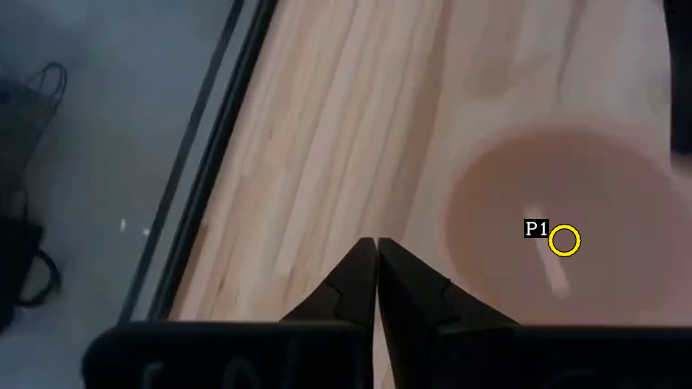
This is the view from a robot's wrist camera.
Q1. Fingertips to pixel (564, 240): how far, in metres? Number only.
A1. 0.268

